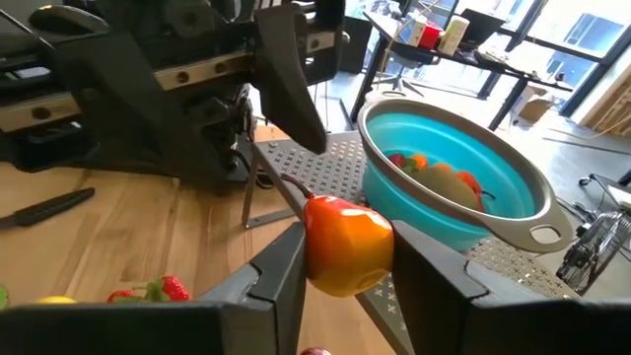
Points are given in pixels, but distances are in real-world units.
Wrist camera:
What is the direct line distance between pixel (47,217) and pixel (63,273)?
0.086 metres
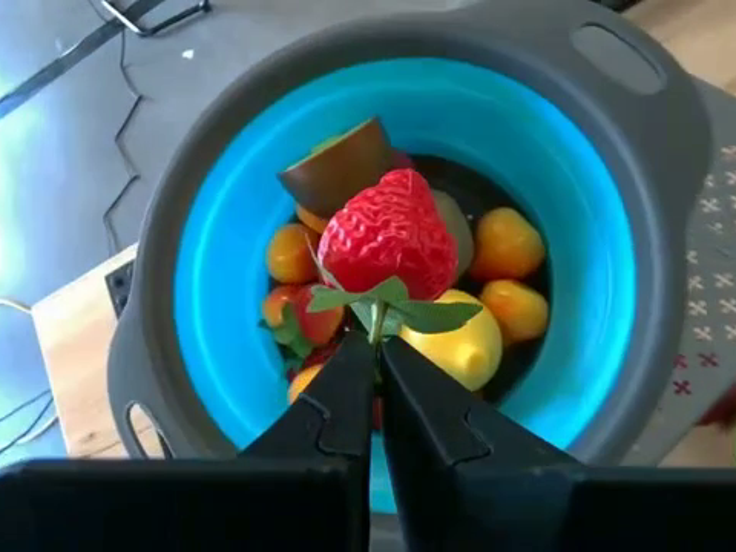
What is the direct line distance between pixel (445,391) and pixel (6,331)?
1.894 metres
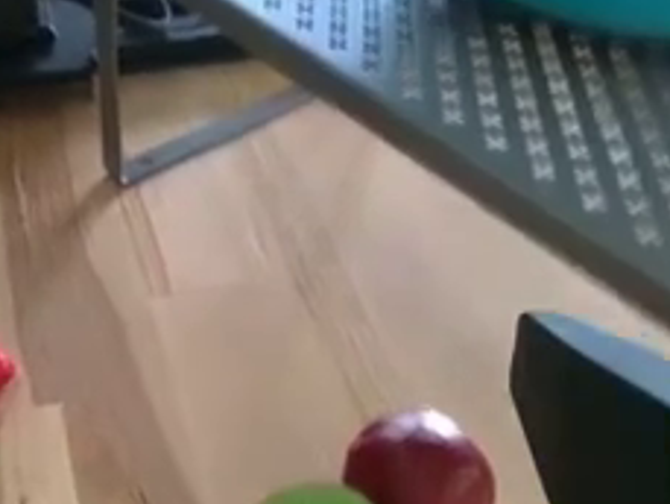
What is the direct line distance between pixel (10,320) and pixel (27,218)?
0.064 metres
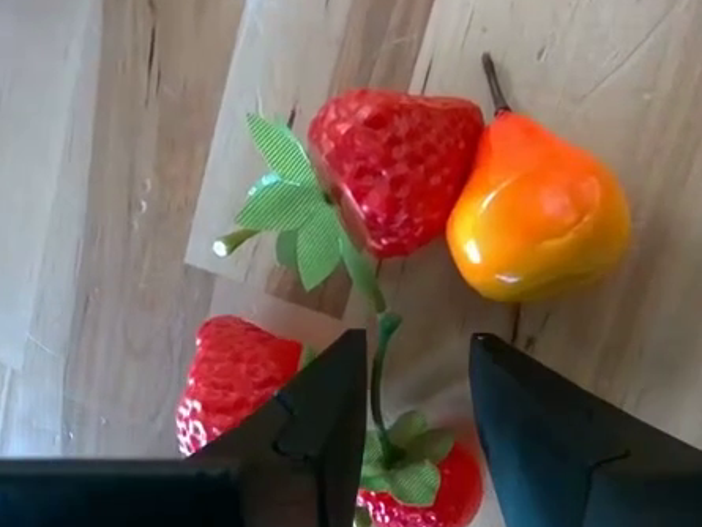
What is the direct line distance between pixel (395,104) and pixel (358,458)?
0.065 metres
